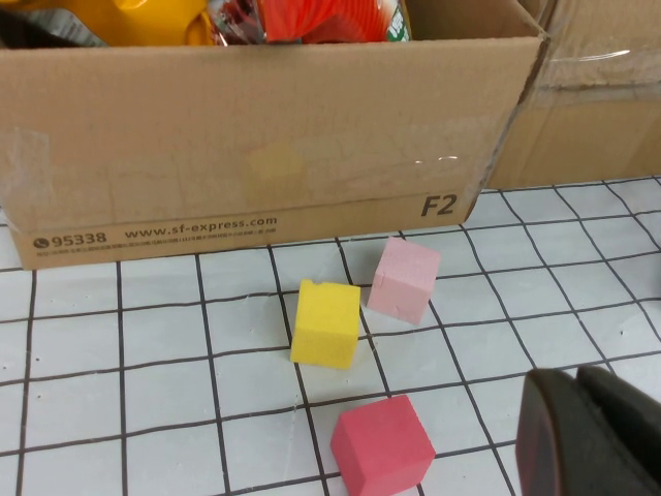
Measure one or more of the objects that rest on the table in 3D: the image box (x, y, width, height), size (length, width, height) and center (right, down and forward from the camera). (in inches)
yellow cube: [290, 280, 70, 89], [1.4, 1.4, 1.5], [-0.1, 1.9, 14.9] in
pink cube: [368, 238, 73, 86], [1.5, 1.4, 1.4], [1.9, 0.9, 16.3] in

